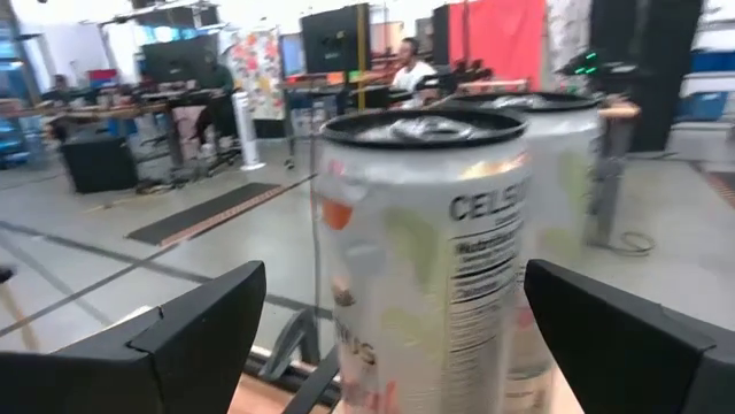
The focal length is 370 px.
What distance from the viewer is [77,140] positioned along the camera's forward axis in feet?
12.400

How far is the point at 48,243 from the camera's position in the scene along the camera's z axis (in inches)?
111.85

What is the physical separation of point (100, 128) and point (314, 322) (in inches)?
197.35

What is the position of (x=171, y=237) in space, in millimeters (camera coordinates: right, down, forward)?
(-1446, 209, 2784)

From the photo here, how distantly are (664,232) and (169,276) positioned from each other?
3.128m

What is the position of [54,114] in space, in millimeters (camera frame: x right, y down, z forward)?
(-3563, -1096, 4240)

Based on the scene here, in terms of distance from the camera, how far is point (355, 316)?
100 mm

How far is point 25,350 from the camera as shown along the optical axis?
5.633ft

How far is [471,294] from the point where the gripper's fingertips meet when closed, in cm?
2.8

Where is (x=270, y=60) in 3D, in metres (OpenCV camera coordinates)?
(-1.283, -2.044, 5.083)

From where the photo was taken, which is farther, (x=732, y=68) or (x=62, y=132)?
(x=62, y=132)

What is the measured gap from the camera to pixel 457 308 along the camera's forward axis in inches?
3.40

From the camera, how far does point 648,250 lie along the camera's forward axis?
218.1cm

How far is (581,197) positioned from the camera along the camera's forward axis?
4.91 inches

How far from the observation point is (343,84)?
8.654 feet

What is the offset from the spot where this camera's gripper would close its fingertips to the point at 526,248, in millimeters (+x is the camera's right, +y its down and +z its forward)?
(44, -5, 16)

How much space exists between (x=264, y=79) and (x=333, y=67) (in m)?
2.877

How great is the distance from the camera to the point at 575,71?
2.288 metres

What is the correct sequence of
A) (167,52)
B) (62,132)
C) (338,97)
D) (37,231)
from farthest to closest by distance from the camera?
(62,132), (167,52), (37,231), (338,97)

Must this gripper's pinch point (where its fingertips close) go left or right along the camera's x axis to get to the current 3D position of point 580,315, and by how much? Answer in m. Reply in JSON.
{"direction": "right", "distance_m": 0.039}

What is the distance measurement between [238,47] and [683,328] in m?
5.763

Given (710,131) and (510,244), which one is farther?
(710,131)

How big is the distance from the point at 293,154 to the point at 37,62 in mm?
3249

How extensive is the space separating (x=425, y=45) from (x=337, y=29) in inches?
56.51

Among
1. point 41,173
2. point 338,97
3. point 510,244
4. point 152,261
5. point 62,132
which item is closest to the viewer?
point 510,244

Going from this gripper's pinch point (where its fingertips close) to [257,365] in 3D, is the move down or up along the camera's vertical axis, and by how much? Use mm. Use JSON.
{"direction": "down", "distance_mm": 152}

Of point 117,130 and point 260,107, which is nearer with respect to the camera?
point 117,130
